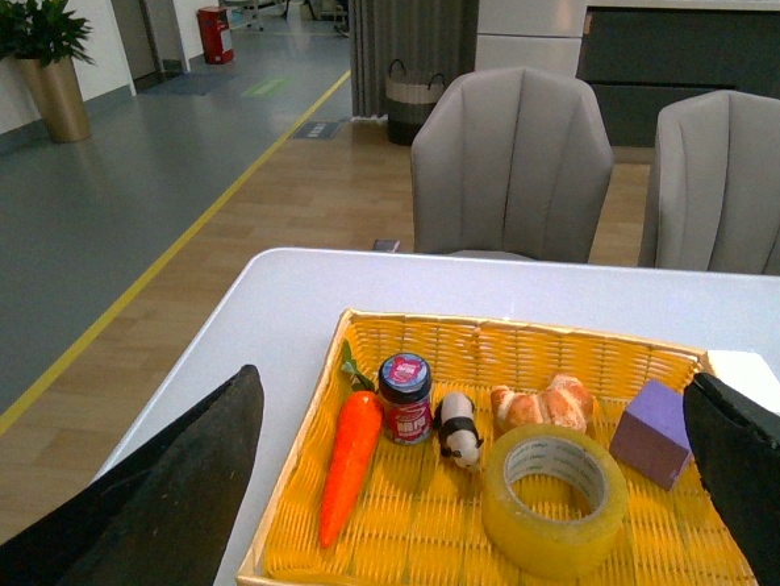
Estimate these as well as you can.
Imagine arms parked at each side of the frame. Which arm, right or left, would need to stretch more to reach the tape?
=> Left.
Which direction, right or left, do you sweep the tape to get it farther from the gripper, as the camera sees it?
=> Right.
